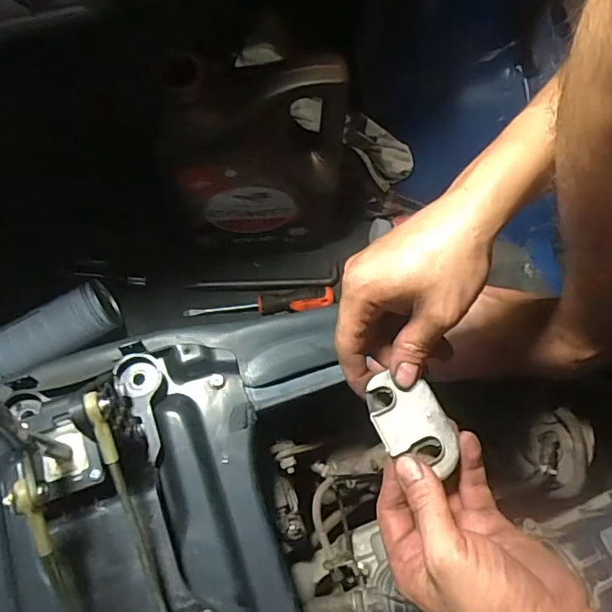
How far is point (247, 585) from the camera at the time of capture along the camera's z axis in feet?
1.26

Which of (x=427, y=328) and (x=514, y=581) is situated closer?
(x=514, y=581)

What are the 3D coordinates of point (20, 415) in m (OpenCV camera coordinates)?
(-0.228, 0.088, 0.414)

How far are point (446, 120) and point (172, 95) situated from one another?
0.39 meters

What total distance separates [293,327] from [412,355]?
172mm

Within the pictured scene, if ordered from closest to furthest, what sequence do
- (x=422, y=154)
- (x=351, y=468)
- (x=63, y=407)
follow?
(x=63, y=407), (x=351, y=468), (x=422, y=154)

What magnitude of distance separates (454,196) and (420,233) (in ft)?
0.10

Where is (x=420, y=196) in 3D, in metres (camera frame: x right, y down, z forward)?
(0.168, -0.161, 0.766)

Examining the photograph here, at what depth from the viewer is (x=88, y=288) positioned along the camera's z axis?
0.59 meters

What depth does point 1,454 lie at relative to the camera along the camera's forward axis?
1.332 feet

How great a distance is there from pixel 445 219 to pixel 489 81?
1.497ft

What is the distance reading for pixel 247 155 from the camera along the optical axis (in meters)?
0.53

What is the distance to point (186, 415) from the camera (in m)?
0.43

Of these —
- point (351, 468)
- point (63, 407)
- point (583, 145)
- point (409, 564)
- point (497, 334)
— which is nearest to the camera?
point (583, 145)

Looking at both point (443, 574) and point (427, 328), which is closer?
point (443, 574)

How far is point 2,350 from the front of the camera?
57.1 centimetres

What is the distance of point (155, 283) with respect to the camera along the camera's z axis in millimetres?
675

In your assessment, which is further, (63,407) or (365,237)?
(365,237)

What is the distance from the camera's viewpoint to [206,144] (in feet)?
1.67

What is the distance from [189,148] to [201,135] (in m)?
0.02

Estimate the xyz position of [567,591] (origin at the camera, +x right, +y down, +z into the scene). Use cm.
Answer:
(13.2, 14.4, 26.2)

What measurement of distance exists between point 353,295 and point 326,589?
0.37 meters

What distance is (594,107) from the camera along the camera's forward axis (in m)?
0.19
